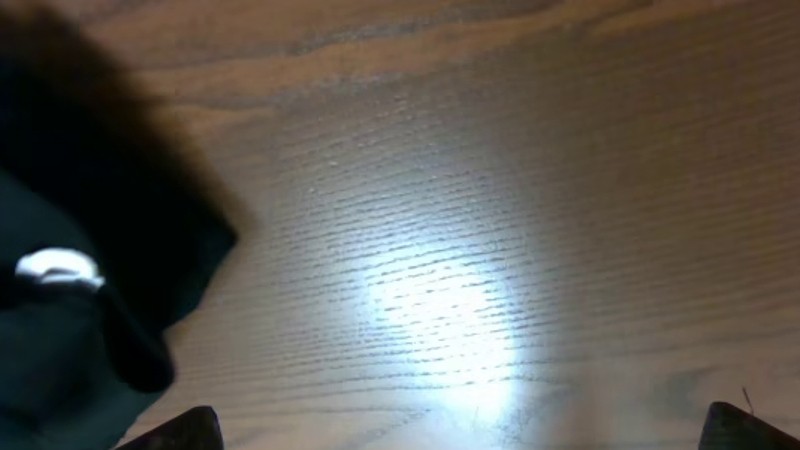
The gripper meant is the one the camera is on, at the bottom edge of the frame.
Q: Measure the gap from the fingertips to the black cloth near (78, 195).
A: 0.228m
